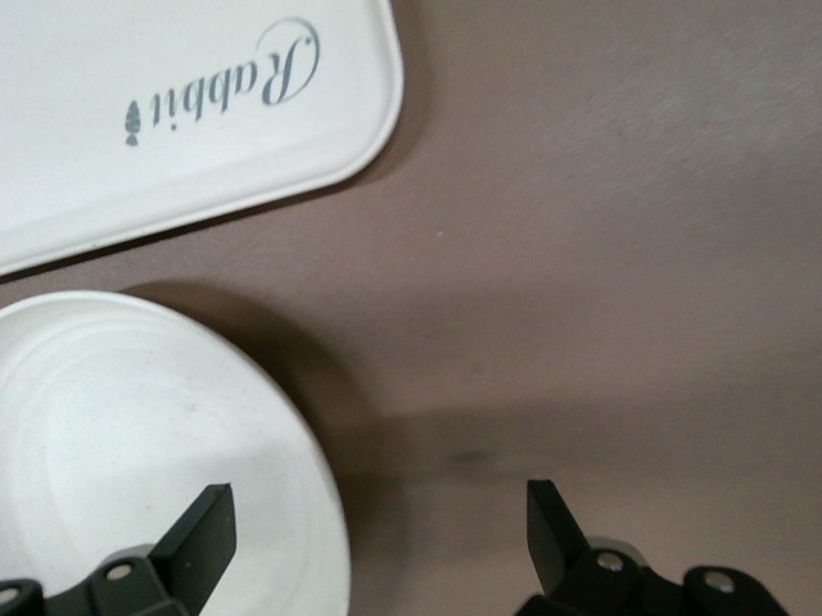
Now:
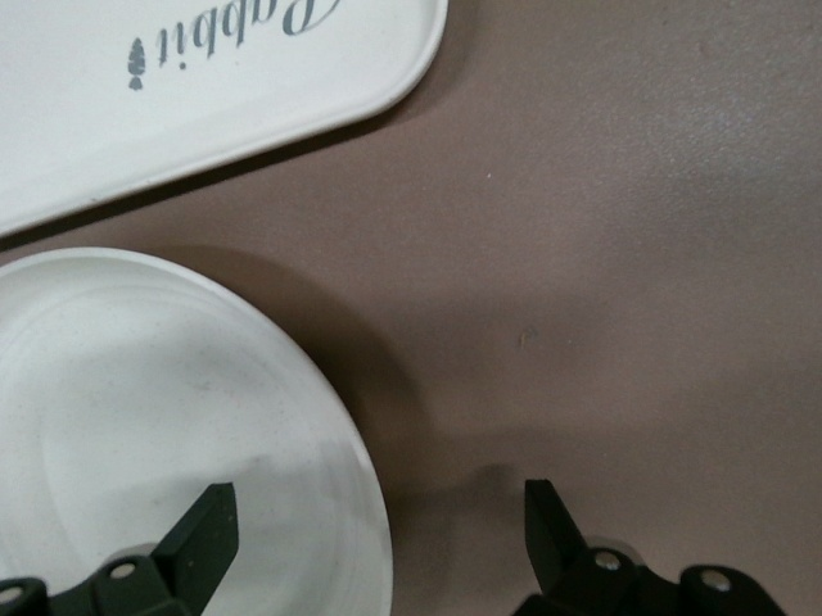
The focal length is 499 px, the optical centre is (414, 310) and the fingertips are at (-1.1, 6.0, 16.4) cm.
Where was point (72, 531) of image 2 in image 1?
[72, 531]
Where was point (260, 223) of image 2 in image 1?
[238, 268]
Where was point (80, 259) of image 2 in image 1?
[78, 300]
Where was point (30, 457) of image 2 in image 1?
[34, 465]
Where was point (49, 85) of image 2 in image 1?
[54, 138]
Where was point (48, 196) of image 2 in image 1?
[52, 237]
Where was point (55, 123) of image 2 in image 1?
[59, 172]
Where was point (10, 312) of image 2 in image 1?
[19, 339]
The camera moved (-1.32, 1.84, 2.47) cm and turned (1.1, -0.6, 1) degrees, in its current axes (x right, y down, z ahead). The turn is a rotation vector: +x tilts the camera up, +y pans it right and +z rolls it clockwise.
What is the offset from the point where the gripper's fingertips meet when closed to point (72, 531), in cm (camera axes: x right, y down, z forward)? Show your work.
In image 1: (72, 531)
Lens distortion: small
Without the rotation = (72, 531) rotated by (-1.1, 0.6, -1) degrees = (81, 547)
Parallax in y = 547 − 531 = 16 px
Pixels from centre = 547 − 310 = 237 px
Depth = (focal length × move down − pixels from centre × move ahead) ÷ parallax = (499 × 1.84 − 237 × 2.47) ÷ 16 = (918.16 − 585.39) ÷ 16 = 332.77 ÷ 16 = 20.8 cm
Right of the camera ≈ -14.4 cm
Down from the camera ≈ 9.4 cm
From the fingertips = (right, down, depth) − fingertips = (-14.4, 9.4, 20.8) − (-1.1, 6.0, 16.4) = (-13.3, 3.4, 4.4) cm
Is that point where the fingertips would close? no
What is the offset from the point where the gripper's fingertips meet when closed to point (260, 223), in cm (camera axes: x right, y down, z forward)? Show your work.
In image 1: (238, 268)
Lens distortion: small
Without the rotation = (238, 268) rotated by (-1.1, 0.6, -1) degrees = (243, 281)
Parallax in y = 281 − 223 = 58 px
Pixels from centre = 281 − 310 = -29 px
Depth = (focal length × move down − pixels from centre × move ahead) ÷ parallax = (499 × 1.84 − (-29) × 2.47) ÷ 58 = (918.16 − (-71.63)) ÷ 58 = 989.79 ÷ 58 = 17.1 cm
Right of the camera = (x − centre x) × depth ÷ focal length = (260 − 414) × 17.1 ÷ 499 = -5.3 cm
Down from the camera = (y − centre y) × depth ÷ focal length = (223 − 310) × 17.1 ÷ 499 = -3.0 cm
From the fingertips = (right, down, depth) − fingertips = (-5.3, -3.0, 17.1) − (-1.1, 6.0, 16.4) = (-4.2, -9.0, 0.7) cm
Is that point where the fingertips would close? no
